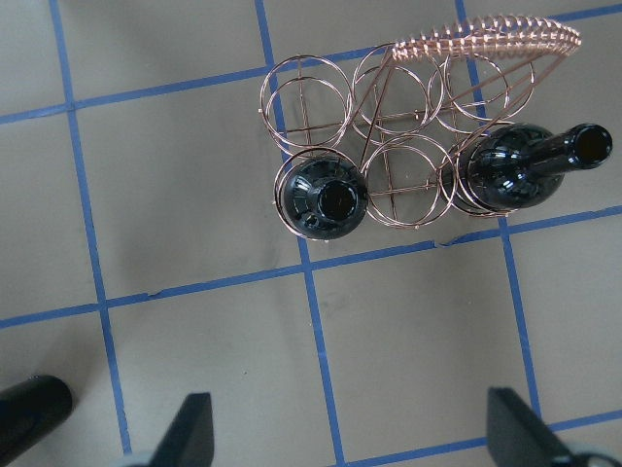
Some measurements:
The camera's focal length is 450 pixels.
Query: Where is the bottle at 325,190 left-right relative to the gripper fingers, and how far?
Result: Left: 5 millimetres
Query: Tell me the up/down offset of the bottle at 325,190 relative to the end effector's line of sight in the wrist image.
Result: Up: 71 millimetres
Query: find the forward offset of the bottle at 325,190 from the fingertips along the gripper's pointing direction
Result: 127 millimetres
